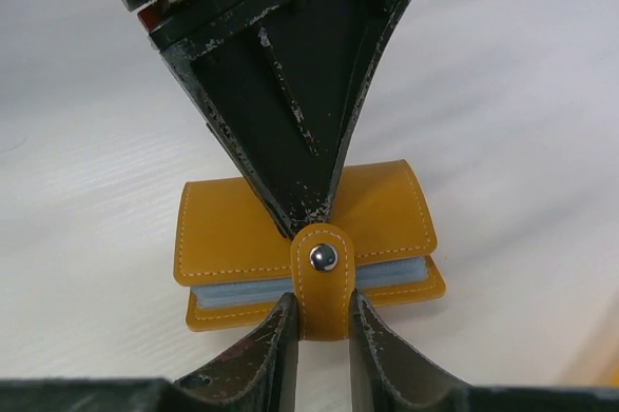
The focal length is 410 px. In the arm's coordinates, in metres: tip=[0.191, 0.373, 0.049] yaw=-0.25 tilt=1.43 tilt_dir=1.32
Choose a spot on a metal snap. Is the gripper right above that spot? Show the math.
Metal snap: at (323, 258)
Going straight down, the gripper lands at: (327, 302)
Offset right in the image: about -0.002 m
Offset up in the image: about 0.010 m
Image right, in the arm's axes = (cos(yaw), sin(yaw)) = (cos(-0.25), sin(-0.25)) = (0.969, -0.247)
Image up, in the arm's axes = (-sin(yaw), cos(yaw)) = (0.247, 0.969)
Move = offset right * image right + offset up * image up = -0.002 * (0.969, -0.247) + 0.010 * (0.247, 0.969) = (0.001, 0.010) m
Target = tip + move = (0.191, 0.373) + (0.001, 0.010) = (0.192, 0.383) m
Length of the move = sqrt(0.001^2 + 0.010^2) = 0.010 m
Lined up (within 0.02 m)? 0.010 < 0.02, so yes
